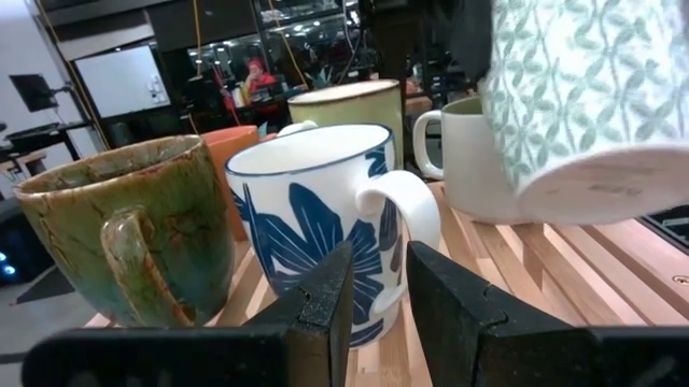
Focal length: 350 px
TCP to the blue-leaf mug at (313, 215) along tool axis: 0.038m.
